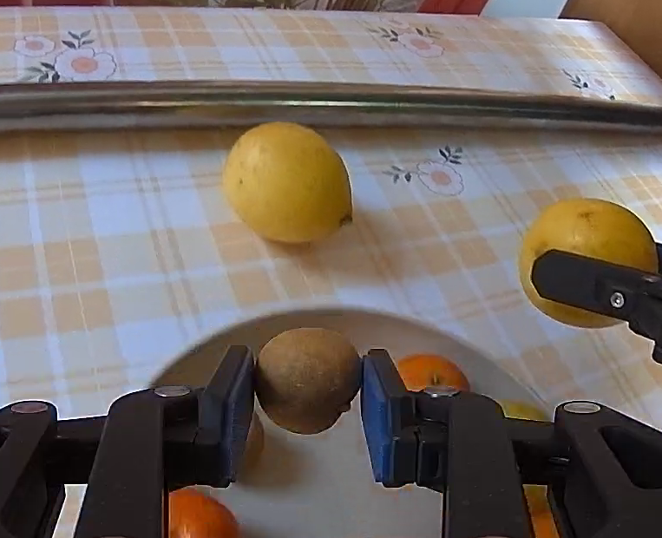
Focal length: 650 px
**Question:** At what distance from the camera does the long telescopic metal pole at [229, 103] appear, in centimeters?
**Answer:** 34.3 cm.

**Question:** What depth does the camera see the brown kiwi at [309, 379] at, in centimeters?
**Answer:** 13.8 cm.

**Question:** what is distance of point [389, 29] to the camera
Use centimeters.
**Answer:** 51.1 cm.

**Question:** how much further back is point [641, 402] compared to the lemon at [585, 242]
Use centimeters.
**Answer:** 8.0 cm.

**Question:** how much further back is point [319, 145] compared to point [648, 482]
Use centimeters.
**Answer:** 21.6 cm.

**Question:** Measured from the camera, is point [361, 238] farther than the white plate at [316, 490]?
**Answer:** Yes.

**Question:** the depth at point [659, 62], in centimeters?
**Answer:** 68.7 cm.

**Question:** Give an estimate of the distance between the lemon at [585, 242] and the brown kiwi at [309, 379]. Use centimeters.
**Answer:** 15.2 cm.

